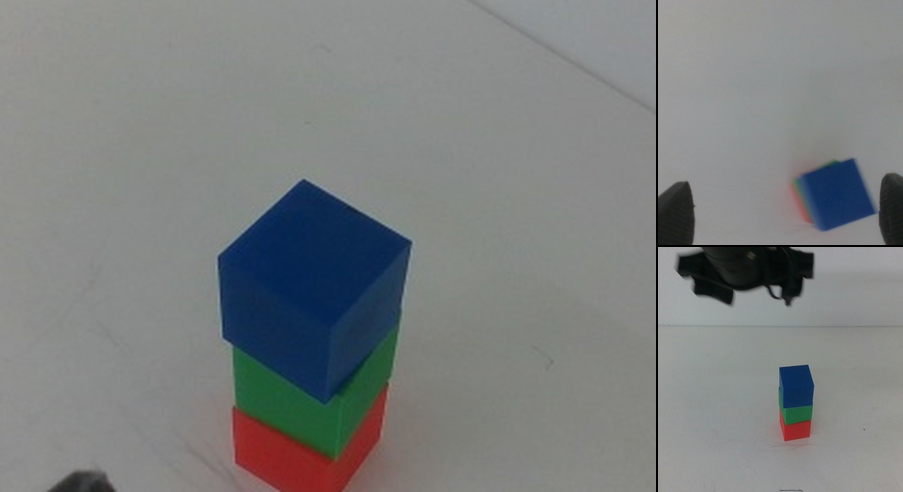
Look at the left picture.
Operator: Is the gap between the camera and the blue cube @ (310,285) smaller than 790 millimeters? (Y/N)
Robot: Y.
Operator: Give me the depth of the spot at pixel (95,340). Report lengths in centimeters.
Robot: 48.8 centimeters.
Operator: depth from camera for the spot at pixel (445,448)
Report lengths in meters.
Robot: 0.463 meters.
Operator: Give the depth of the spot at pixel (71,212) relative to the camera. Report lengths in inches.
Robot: 21.2 inches.
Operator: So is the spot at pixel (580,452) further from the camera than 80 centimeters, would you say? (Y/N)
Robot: N.
